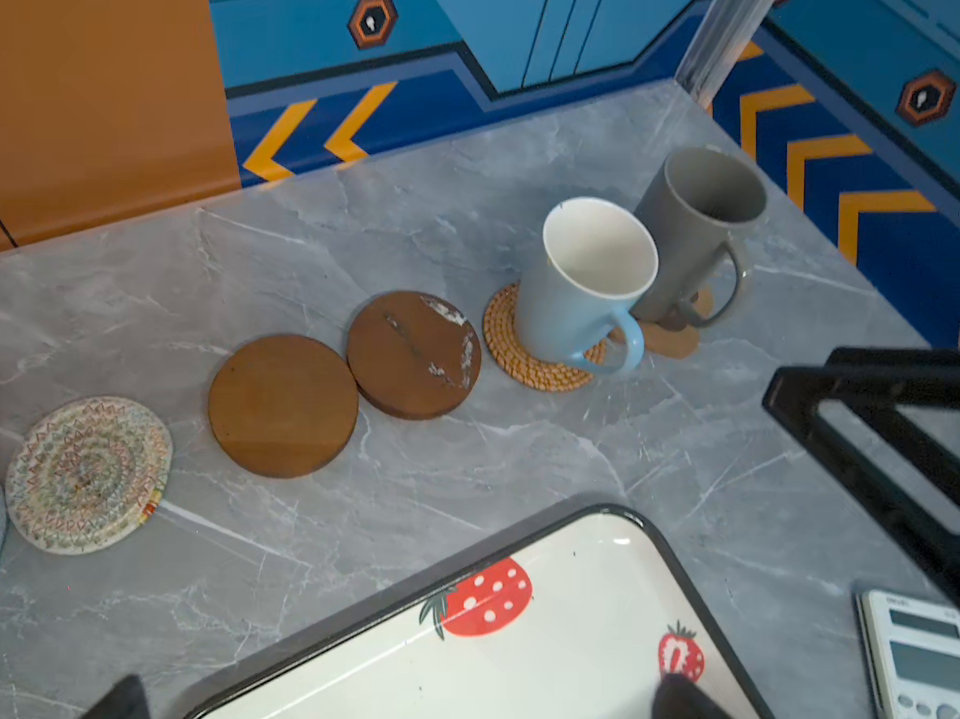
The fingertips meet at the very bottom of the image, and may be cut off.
Q: Can you tell how far the light blue mug located at (580, 291) is from the camera in centimetres?
A: Maybe 36.1 cm.
Q: Quick one: fingertip distance to the cream woven coaster located at (89, 474) in centimetres?
A: Approximately 35.2 cm.
Q: How far is the light blue mug located at (580, 291) laterally from where the fingertips are in centimetres?
A: 12.1 cm to the right, roughly.
Q: Should the jaws be shifted right to match up with the plain wooden disc located at (282, 407)?
A: No.
Q: Still short of the plain wooden disc located at (282, 407) after the jaws advance 60 cm straight ahead?
A: No.
